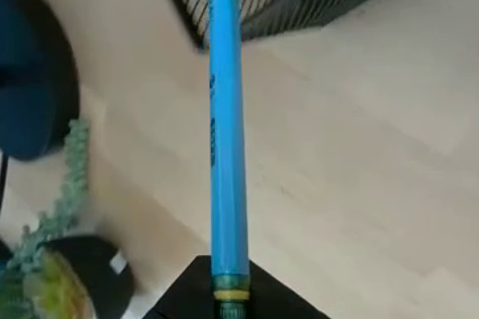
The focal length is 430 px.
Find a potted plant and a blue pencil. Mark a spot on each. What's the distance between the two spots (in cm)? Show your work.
Potted plant: pixel (59, 294), depth ~ 33.1 cm
Blue pencil: pixel (228, 237), depth ~ 8.9 cm
Gap in the image plane ~ 12.3 cm
Depth gap = 33.1 - 8.9 = 24.2 cm
Total distance = sqrt(gap in the image plane**2 + depth gap**2) = sqrt(12.3**2 + 24.2**2) = 27.1 cm
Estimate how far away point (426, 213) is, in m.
0.21
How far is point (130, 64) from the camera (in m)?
0.30
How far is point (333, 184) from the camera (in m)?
0.23
